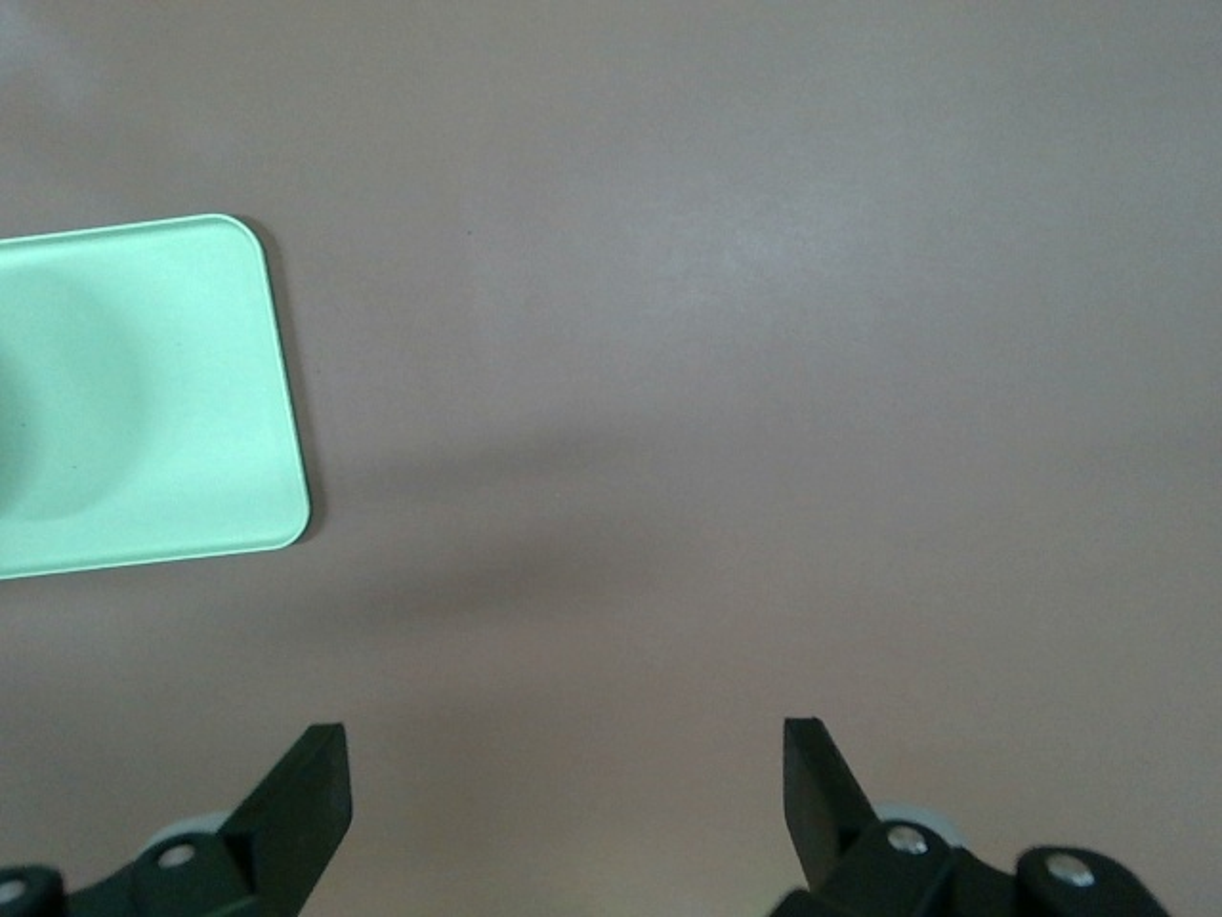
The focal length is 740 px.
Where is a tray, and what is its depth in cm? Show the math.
Position in the image: (149, 449)
Edge pixels: (120, 228), (157, 560)
Apparent size = √((157 − 120)² + (560 − 228)²) = 334 px
Real size ≈ 26.7 cm
Depth = focal length × real size ÷ apparent size = 740 × 26.7 ÷ 334 = 59.2 cm
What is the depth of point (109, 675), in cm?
63.2
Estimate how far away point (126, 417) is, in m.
0.59
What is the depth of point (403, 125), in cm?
55.2
